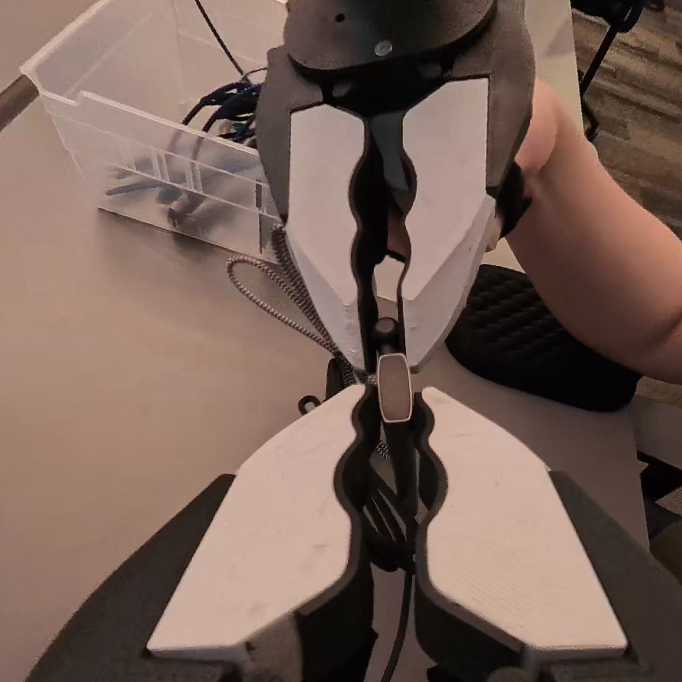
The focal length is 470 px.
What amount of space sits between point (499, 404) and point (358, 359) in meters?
0.269

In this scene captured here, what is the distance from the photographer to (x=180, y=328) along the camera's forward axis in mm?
375

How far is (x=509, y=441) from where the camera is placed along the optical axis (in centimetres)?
9.7

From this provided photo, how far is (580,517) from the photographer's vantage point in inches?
2.94

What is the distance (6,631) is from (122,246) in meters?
0.277

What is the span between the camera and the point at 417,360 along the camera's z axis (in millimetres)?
140

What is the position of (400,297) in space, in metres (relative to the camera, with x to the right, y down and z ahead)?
(0.019, -0.011, 0.141)

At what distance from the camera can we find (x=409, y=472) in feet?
0.450

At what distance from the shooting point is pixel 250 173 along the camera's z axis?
35.9 cm

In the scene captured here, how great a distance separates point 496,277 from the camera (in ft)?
1.420

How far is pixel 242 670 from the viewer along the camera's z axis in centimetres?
5.8

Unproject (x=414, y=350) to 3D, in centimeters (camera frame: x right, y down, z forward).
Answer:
(2.3, 0.4, 14.0)

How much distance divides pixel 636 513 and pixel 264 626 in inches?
14.79

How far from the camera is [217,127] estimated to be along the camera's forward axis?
1.711 feet

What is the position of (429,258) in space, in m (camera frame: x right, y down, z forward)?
(0.027, -0.023, 0.142)
